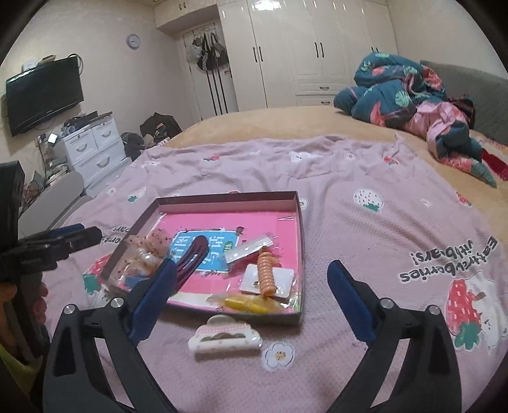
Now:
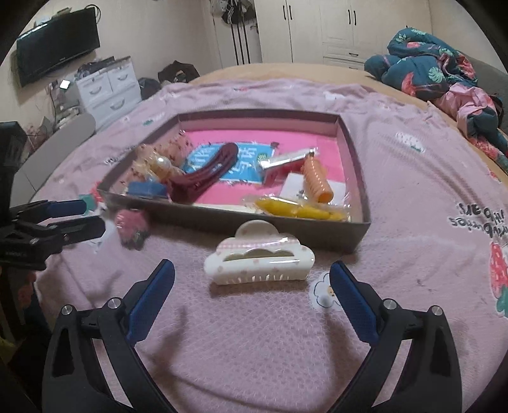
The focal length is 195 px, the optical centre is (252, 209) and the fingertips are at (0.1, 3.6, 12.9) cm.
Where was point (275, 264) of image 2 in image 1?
[233, 343]
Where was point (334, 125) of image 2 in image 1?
[293, 202]
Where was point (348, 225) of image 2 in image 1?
[284, 315]
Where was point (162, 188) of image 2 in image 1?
[151, 281]
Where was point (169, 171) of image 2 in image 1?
[155, 265]
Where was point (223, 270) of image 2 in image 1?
[200, 347]
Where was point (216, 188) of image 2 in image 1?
[193, 278]
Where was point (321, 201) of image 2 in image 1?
[266, 295]
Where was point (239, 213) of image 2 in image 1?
[207, 310]
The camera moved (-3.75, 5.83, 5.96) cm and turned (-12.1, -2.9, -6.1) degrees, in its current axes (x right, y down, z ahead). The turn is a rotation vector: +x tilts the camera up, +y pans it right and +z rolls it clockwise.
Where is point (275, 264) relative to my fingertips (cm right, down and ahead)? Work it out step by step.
Match in image 1: (233, 343)
Lens distortion: too large to triangulate
Estimated depth ≈ 12.5 cm
Right of the camera = (x − centre x) × depth / focal length = (275 − 252) × 12.5 / 195 = 1.5 cm
Down from the camera = (y − centre y) × depth / focal length = (264 − 209) × 12.5 / 195 = 3.5 cm
Offset = (right, down, depth) − fingertips = (1.5, 3.5, 12.5) − (0.1, 3.6, 12.9) = (1.4, -0.1, -0.4) cm
Would the fingertips close on that exact spot? yes
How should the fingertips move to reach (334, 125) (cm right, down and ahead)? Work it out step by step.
Match in image 1: (293, 202)
Lens distortion: too large to triangulate
Estimated depth ≈ 27.7 cm
Right of the camera ≈ 13.5 cm
Down from the camera ≈ -13.6 cm
Offset = (right, down, depth) − fingertips = (13.5, -13.6, 27.7) − (0.1, 3.6, 12.9) = (13.4, -17.2, 14.8) cm
Would the fingertips close on that exact spot? no
